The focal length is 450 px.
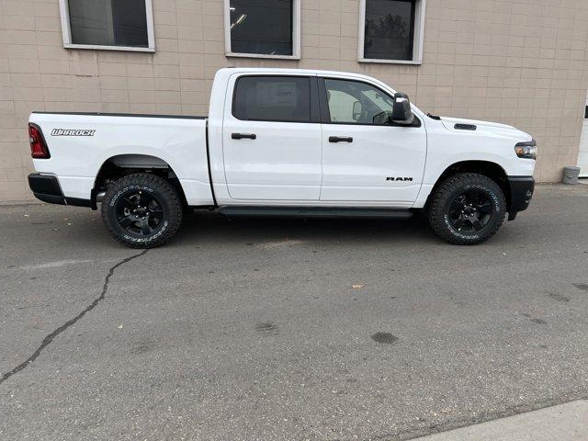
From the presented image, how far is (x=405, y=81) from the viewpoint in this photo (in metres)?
9.29

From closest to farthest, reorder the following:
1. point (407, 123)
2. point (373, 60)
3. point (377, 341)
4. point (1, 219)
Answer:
1. point (377, 341)
2. point (407, 123)
3. point (1, 219)
4. point (373, 60)

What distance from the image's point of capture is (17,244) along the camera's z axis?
563 centimetres

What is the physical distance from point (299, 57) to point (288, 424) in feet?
24.7

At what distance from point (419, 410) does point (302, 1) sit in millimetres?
7882

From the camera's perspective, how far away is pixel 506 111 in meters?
10.0

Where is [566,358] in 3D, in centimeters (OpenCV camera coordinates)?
(183, 93, 304)

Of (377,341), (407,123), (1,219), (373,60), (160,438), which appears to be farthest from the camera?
(373,60)

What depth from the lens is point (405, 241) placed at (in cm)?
578

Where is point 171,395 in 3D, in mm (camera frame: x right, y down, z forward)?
(-715, 1021, 2635)

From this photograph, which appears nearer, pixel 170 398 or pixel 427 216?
pixel 170 398

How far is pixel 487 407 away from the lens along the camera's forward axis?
254cm

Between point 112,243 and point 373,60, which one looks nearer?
point 112,243

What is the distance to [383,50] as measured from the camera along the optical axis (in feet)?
30.8

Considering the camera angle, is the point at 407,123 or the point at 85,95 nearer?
the point at 407,123

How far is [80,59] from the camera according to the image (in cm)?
786

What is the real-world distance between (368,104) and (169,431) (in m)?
4.10

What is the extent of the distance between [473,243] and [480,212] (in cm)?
39

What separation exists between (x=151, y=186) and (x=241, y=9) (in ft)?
16.2

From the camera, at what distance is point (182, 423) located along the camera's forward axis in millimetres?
2406

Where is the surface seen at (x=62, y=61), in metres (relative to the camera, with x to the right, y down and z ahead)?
(-3.99, -2.76, 7.81)

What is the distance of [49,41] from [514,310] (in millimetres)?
8117

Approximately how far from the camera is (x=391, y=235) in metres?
6.04
